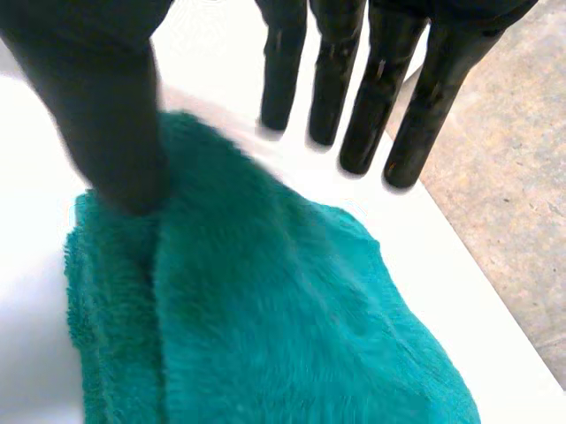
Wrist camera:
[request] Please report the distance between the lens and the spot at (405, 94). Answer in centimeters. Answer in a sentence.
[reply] Measured from the camera, the spot at (405, 94) is 78.5 centimeters away.
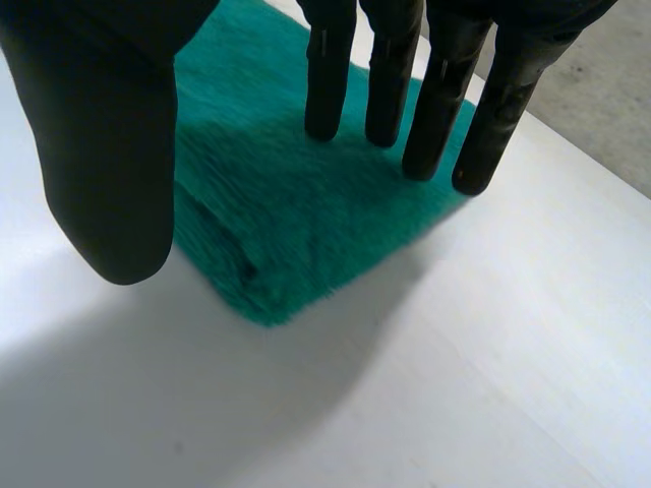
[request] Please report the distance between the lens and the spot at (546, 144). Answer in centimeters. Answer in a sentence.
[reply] Measured from the camera, the spot at (546, 144) is 49.1 centimeters away.
